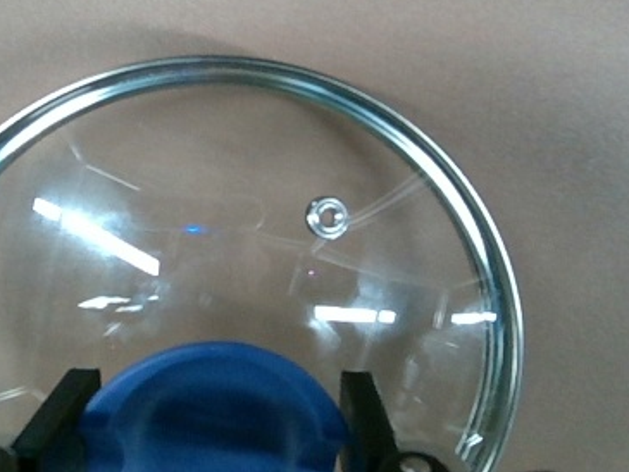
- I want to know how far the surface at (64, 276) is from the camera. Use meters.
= 0.207
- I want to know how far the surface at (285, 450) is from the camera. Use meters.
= 0.148
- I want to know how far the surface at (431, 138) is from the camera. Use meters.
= 0.206
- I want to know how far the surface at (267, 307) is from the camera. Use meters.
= 0.216
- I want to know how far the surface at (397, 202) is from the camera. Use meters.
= 0.208
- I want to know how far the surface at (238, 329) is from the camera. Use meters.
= 0.217
